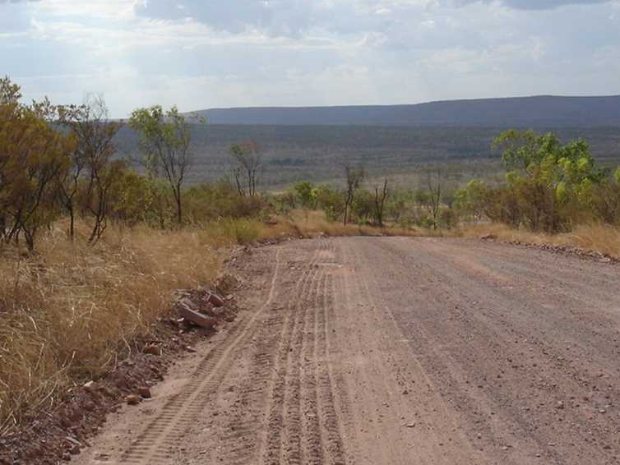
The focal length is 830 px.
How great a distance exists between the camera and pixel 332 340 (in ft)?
31.5

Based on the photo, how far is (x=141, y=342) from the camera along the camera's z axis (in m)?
9.35

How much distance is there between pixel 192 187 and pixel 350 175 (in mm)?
15404

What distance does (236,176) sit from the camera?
45.5 metres

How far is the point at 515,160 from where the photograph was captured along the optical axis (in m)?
50.4

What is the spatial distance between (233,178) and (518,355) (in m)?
62.9

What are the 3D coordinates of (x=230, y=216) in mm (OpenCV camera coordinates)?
(-3021, -610, 31394)

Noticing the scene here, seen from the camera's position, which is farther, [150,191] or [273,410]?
[150,191]

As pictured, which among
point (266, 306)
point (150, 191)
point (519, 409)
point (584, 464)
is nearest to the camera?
point (584, 464)

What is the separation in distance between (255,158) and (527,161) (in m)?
17.0

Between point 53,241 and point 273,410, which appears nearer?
point 273,410

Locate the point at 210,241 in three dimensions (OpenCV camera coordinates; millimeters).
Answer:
(-2644, 231, 21992)

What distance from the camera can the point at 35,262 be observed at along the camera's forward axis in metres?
11.3

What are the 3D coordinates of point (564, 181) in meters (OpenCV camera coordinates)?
(11.45, -2.31, 37.27)

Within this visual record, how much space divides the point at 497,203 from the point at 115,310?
1058 inches

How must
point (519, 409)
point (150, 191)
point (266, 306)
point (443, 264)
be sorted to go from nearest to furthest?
1. point (519, 409)
2. point (266, 306)
3. point (443, 264)
4. point (150, 191)

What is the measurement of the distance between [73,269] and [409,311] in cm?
465

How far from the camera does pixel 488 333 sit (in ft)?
31.1

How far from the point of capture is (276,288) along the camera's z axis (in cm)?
1468

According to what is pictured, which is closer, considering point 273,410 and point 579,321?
point 273,410

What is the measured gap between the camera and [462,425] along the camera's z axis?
6273 millimetres

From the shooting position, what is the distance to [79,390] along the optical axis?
24.0ft

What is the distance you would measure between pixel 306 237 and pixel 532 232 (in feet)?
27.4
